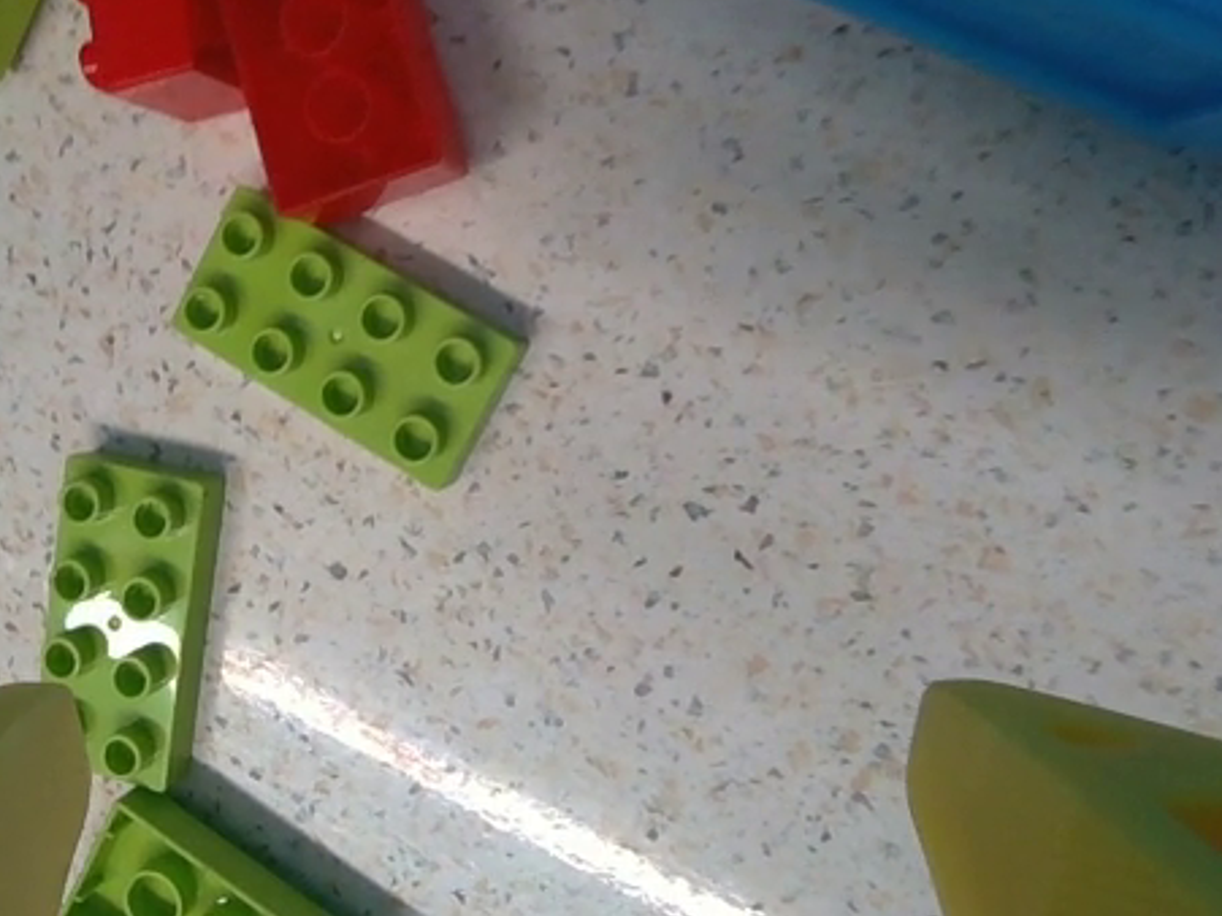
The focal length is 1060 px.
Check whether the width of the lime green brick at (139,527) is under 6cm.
Yes

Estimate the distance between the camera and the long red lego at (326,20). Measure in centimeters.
Around 18.6cm

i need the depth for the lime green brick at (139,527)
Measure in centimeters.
Around 20.8cm

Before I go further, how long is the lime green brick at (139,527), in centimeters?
Around 6.3cm

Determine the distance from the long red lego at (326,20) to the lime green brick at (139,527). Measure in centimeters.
Around 10.4cm

